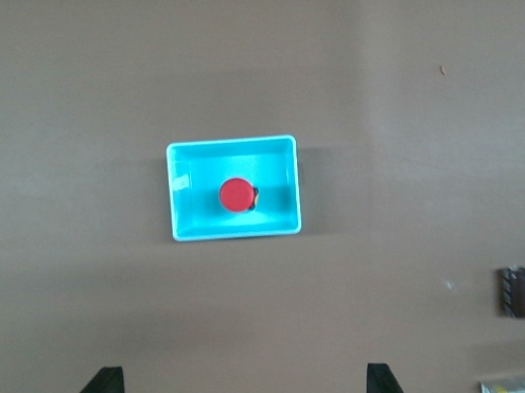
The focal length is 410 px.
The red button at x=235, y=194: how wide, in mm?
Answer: Around 38 mm.
